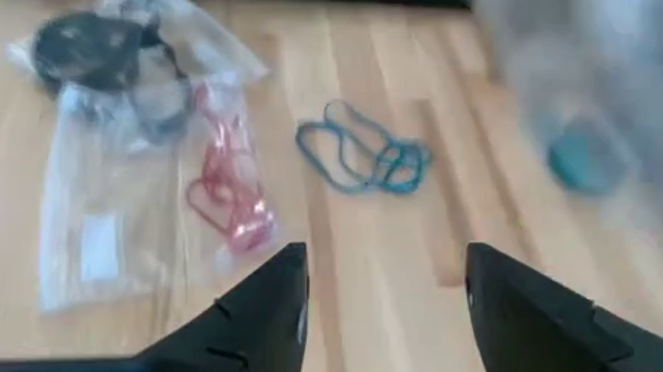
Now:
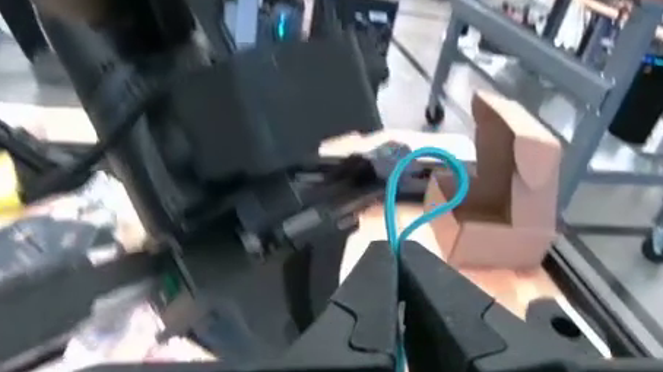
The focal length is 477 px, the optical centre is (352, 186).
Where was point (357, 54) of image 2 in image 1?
moved
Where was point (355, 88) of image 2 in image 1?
moved
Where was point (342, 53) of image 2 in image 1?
moved
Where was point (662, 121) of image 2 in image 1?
out of view
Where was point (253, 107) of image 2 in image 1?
out of view
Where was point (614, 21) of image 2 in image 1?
out of view
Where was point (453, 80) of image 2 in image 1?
out of view
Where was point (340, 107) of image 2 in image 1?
moved
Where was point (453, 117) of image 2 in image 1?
out of view
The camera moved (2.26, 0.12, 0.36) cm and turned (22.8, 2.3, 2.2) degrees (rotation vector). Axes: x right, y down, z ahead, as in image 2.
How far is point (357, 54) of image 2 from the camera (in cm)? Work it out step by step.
Same point in image 1: it moved, so can't triangulate
Estimated depth ≈ 15.0 cm
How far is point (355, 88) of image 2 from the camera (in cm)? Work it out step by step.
Same point in image 1: it moved, so can't triangulate
Estimated depth ≈ 14.9 cm
